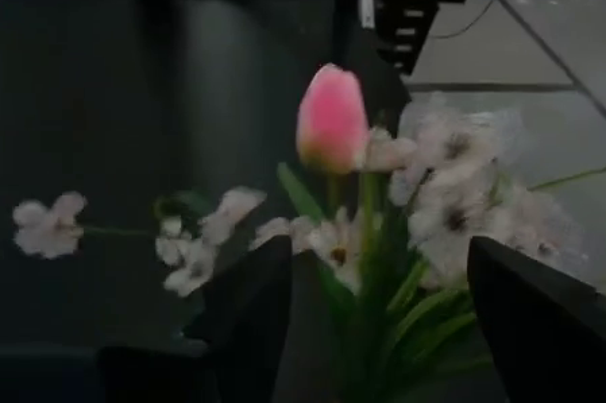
how to center the jaws on the pink tulip? left or right, up or down, how much
Roughly is fine. 16 mm to the left / 20 mm up
Along the approach vector, what's the offset from the TCP to the pink tulip? Roughly is fine. 81 mm
